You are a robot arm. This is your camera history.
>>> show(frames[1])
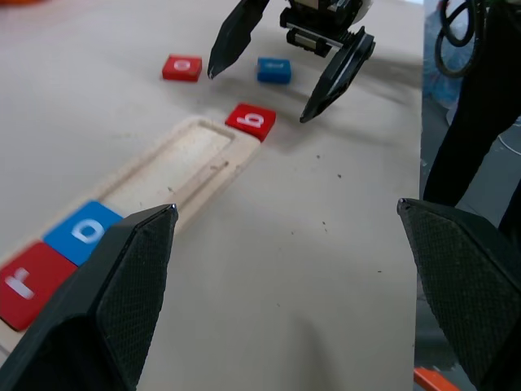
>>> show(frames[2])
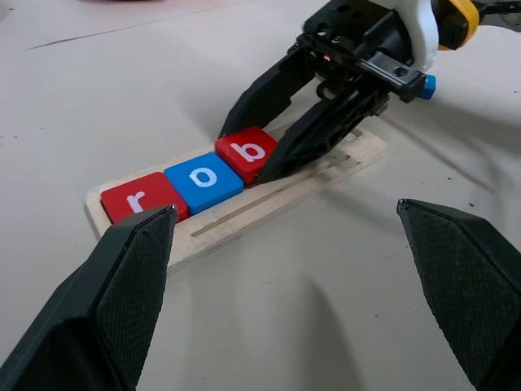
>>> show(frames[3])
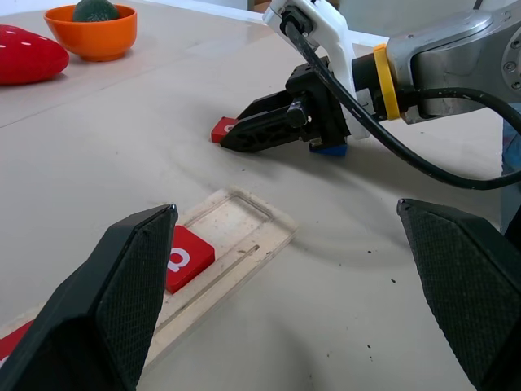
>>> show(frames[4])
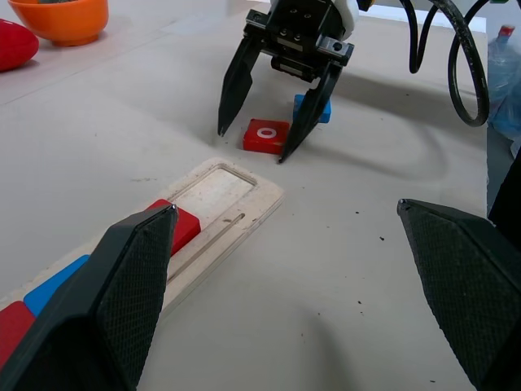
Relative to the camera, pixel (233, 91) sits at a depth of 9 inches.
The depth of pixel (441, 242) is 3 inches.
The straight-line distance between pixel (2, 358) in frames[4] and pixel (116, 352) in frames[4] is 4 inches.
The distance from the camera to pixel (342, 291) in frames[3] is 7 inches.
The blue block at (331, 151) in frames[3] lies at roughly 10 inches from the camera.
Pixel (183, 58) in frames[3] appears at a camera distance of 18 inches.
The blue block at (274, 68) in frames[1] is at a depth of 11 inches.
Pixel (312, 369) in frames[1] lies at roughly 5 inches from the camera.
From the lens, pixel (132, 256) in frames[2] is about 3 inches away.
